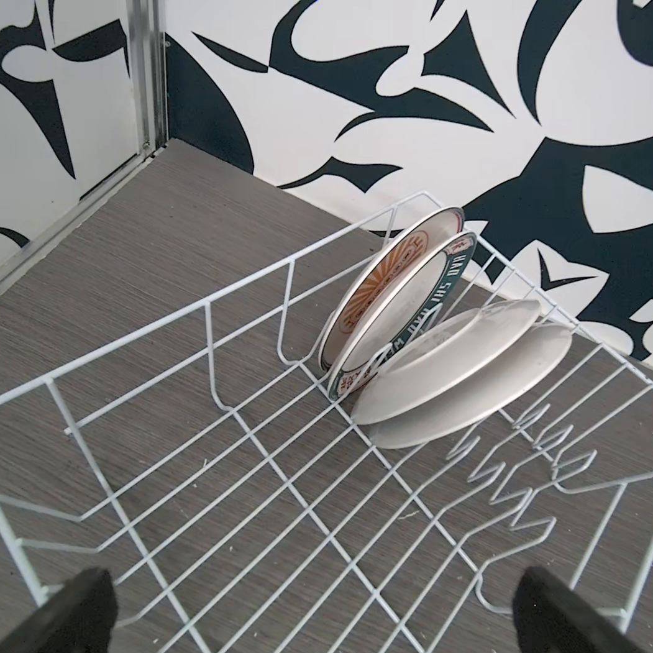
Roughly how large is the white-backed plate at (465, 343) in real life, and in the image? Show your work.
Real span: about 16.4 cm
Edge pixels: (351, 411), (538, 301)
Span in the image = sqrt((538 - 351)^2 + (411 - 301)^2) = 217 px
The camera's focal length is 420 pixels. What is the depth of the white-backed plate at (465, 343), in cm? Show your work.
Depth = focal length * real span / span in the image = 420 * 16.4 / 217 = 31.7 cm
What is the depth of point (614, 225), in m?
0.513
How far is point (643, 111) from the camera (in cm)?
42.9
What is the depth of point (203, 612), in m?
0.297
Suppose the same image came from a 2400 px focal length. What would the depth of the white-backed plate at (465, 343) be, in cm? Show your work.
Depth = focal length * real span / span in the image = 2400 * 16.4 / 217 = 181.4 cm
